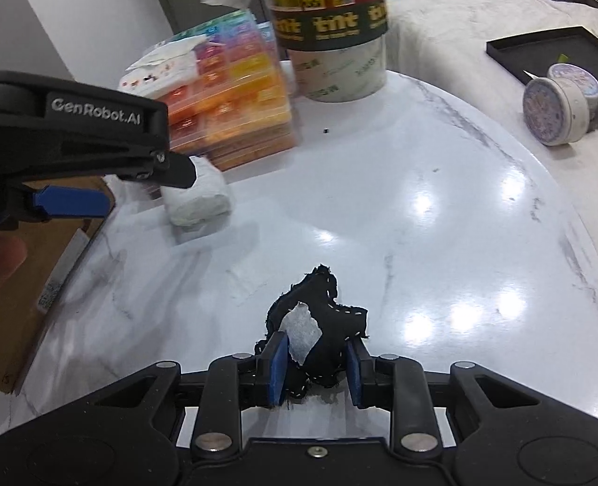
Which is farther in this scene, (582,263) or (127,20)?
(127,20)

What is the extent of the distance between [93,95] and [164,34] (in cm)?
170.7

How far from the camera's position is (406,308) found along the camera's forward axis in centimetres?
17.5

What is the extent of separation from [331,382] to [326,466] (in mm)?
88

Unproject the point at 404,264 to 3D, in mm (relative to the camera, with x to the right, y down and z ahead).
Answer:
(59, 12, 189)

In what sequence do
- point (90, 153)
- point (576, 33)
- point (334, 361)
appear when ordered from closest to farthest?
point (90, 153) < point (334, 361) < point (576, 33)

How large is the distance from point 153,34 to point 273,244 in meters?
1.53

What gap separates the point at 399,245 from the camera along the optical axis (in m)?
0.20

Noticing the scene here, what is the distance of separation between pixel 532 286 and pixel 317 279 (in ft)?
0.40

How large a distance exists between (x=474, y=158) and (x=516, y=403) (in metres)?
0.20

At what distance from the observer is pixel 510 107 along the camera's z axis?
1.937ft

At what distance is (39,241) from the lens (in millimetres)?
203

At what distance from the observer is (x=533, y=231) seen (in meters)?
0.18

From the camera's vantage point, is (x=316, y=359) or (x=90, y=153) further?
(x=316, y=359)

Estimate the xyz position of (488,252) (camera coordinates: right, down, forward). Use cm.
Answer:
(10.9, 0.5, 18.1)

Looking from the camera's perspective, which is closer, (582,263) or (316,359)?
(316,359)

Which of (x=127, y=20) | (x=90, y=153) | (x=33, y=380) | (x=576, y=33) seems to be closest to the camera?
(x=90, y=153)

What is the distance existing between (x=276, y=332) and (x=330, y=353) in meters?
0.02

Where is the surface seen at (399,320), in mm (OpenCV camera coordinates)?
(52, 40, 172)

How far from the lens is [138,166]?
0.13m

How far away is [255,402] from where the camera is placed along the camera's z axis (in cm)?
9.4

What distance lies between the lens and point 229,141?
0.24 metres

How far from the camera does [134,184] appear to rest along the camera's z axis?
11.18 inches
